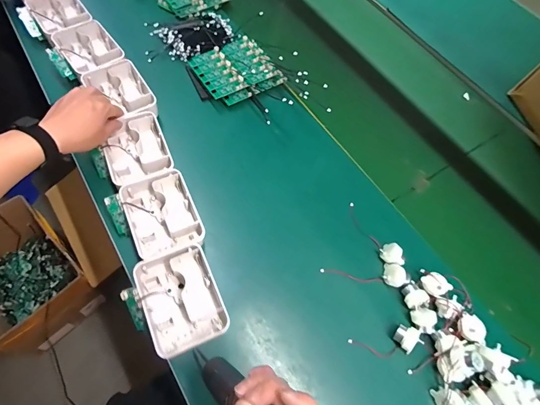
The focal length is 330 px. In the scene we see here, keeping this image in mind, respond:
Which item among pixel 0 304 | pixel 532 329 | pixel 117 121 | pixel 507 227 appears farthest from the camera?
pixel 0 304

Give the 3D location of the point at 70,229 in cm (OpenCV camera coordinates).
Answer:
(-57.9, 7.7, 90.2)

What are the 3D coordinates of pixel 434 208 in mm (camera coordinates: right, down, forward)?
(300, 7, 654)

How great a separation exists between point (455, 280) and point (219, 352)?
36.4 cm

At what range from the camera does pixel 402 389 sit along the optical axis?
47.5cm

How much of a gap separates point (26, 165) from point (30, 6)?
470 mm

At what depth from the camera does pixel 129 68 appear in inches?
23.97

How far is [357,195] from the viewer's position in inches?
24.15

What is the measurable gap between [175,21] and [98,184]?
0.425 meters

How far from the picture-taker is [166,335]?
1.463 feet

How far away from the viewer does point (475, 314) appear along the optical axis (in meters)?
0.531

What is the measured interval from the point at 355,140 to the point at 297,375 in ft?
1.368

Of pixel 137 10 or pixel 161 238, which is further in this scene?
pixel 137 10

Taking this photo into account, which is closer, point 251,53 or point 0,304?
point 251,53

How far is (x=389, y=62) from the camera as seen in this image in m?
0.795

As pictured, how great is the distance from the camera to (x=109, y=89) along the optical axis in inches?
23.36

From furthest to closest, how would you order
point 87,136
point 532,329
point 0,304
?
point 0,304 → point 532,329 → point 87,136

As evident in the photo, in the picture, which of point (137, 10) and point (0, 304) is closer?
point (137, 10)

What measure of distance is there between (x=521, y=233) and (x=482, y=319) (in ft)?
0.794

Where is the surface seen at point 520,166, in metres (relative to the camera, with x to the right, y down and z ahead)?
(0.504, -0.077, 0.730)

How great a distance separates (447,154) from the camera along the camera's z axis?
689 mm

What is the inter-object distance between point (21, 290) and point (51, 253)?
13.6cm

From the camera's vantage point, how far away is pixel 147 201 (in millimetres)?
513
